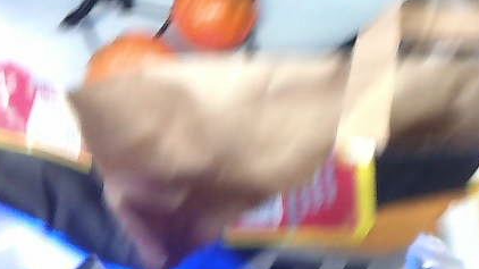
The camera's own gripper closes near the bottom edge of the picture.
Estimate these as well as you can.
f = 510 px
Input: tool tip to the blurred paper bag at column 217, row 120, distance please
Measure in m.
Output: 0.147 metres, roughly.
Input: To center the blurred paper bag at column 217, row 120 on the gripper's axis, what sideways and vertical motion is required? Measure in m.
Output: Shift 0.033 metres to the left and 0.066 metres down.
